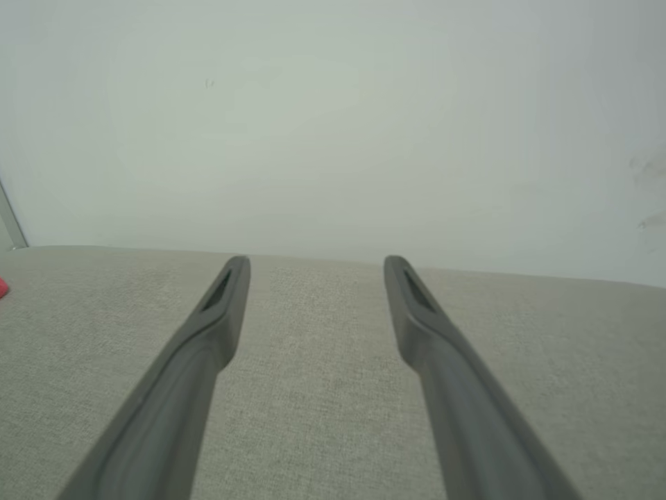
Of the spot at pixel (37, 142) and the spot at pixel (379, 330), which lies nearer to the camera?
The spot at pixel (379, 330)
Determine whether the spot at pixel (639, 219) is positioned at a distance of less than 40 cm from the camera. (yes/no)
No
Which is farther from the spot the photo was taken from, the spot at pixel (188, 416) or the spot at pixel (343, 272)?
The spot at pixel (343, 272)
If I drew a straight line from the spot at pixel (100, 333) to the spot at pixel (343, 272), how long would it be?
28.5 cm
